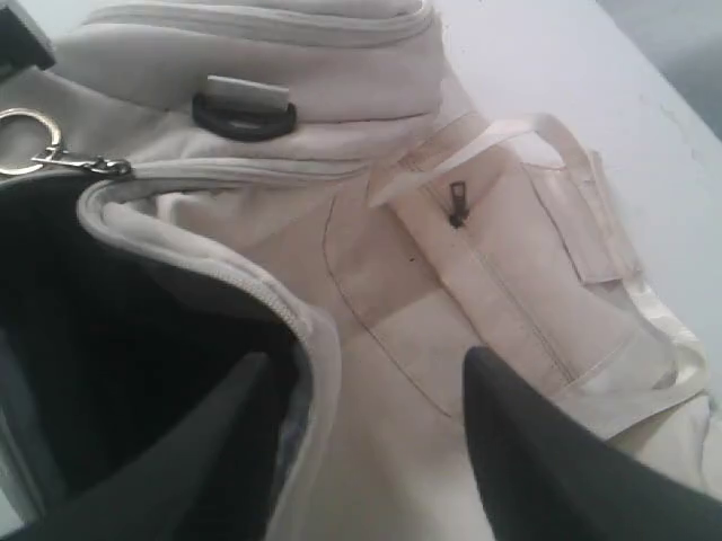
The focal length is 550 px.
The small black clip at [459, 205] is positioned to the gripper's right.
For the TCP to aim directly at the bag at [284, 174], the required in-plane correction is 3.6cm left and 1.2cm up.
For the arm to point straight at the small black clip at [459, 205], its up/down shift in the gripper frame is 4.5cm down.
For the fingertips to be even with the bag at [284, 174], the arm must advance 16.8cm.
